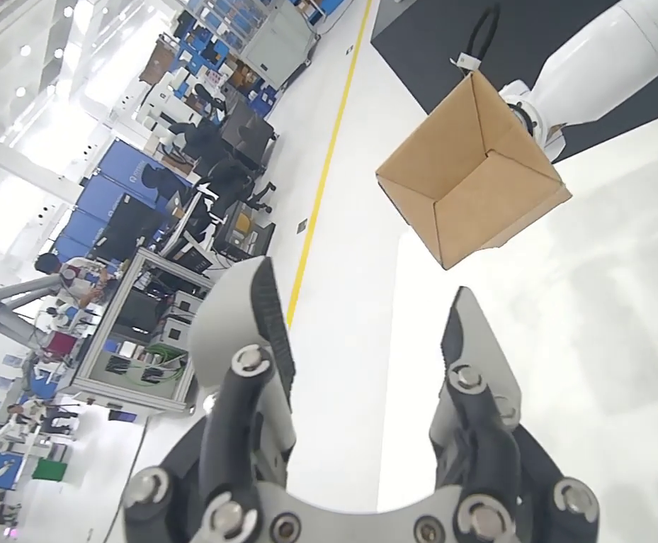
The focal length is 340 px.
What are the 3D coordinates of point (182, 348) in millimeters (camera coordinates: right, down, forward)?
(-1261, 661, 2950)

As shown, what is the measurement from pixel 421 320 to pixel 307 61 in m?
6.105

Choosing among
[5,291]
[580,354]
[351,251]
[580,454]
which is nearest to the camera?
[580,454]

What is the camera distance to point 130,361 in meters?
2.783

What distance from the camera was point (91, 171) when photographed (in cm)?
702.0

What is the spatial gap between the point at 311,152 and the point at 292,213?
788 millimetres

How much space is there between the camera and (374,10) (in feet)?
13.861

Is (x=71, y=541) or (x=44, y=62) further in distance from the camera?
(x=44, y=62)

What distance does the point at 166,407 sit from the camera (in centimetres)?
276.5

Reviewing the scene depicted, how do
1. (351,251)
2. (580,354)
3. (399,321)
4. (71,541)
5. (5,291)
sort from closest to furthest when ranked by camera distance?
(580,354), (399,321), (351,251), (5,291), (71,541)

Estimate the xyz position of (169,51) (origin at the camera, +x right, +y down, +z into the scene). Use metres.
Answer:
(-3.180, -4.384, 7.035)

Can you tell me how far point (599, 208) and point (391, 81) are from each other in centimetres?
285.9

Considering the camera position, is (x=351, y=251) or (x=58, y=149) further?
(x=58, y=149)

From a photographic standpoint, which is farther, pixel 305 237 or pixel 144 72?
pixel 144 72

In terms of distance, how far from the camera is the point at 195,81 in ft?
15.402

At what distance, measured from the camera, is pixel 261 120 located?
4.671 metres

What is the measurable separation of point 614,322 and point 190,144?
13.980 feet

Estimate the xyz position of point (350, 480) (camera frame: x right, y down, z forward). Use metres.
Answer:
(0.093, 0.915, 1.411)

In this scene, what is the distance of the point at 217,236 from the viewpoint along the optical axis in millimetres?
3088

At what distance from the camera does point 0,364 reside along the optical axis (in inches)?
252.87

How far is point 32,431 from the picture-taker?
6.148m

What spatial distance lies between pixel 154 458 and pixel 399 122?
11.700 ft

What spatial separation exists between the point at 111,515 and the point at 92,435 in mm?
2514
